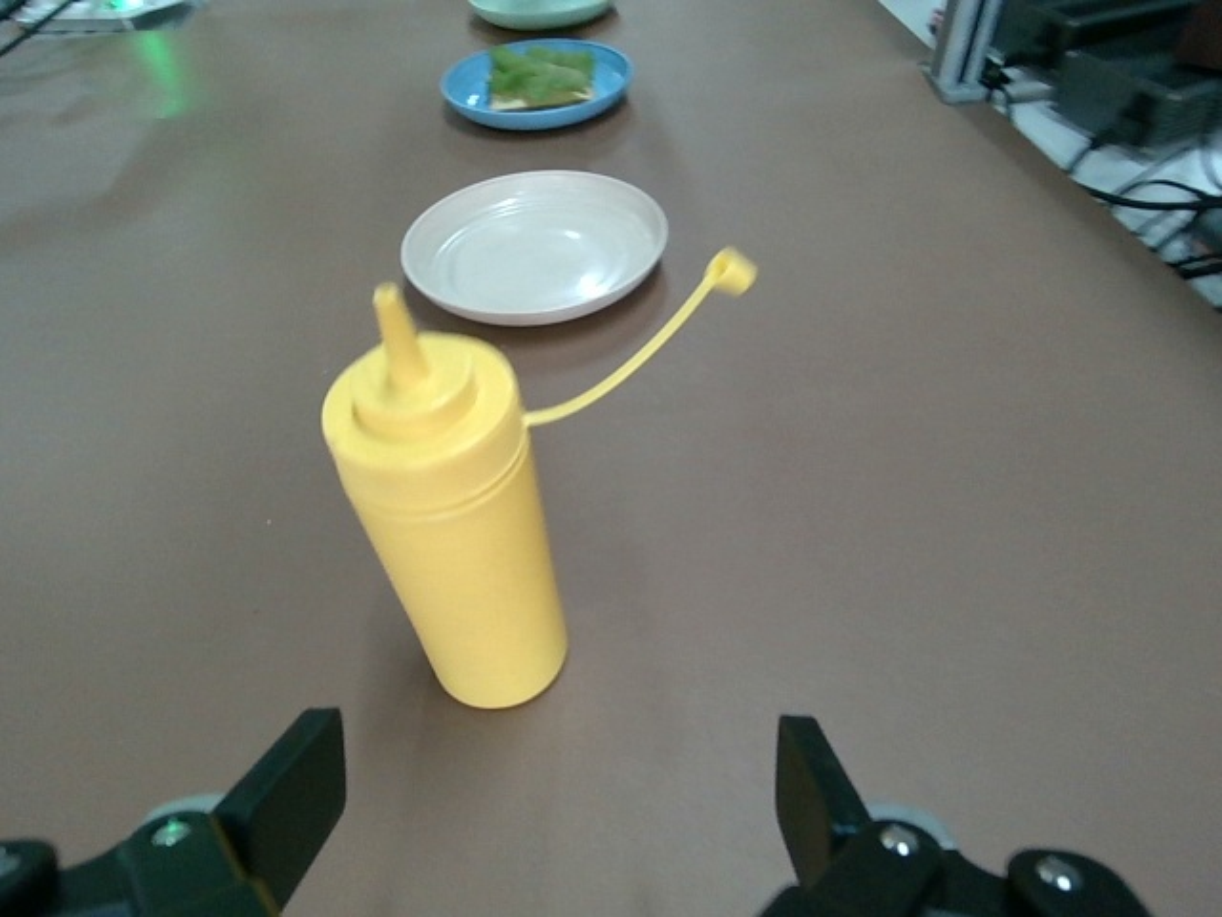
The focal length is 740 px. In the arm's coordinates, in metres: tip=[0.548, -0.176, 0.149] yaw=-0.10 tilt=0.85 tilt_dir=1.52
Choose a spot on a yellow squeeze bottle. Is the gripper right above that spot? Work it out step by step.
Yellow squeeze bottle: pixel (426, 425)
Where the gripper would land: (612, 892)
Offset right in the image: about -0.042 m
Offset up in the image: about 0.087 m
Image right, in the arm's axes = (cos(yaw), sin(yaw)) = (cos(-0.10), sin(-0.10)) = (0.995, -0.100)
Image up, in the arm's axes = (-sin(yaw), cos(yaw)) = (0.100, 0.995)
Move = offset right * image right + offset up * image up = -0.042 * (0.995, -0.100) + 0.087 * (0.100, 0.995) = (-0.033, 0.091) m
Target = tip + move = (0.548, -0.176) + (-0.033, 0.091) = (0.515, -0.085) m
Length of the move = sqrt((-0.033)^2 + 0.091^2) = 0.097 m
Lined up (within 0.02 m)? 0.097 >= 0.02, so no
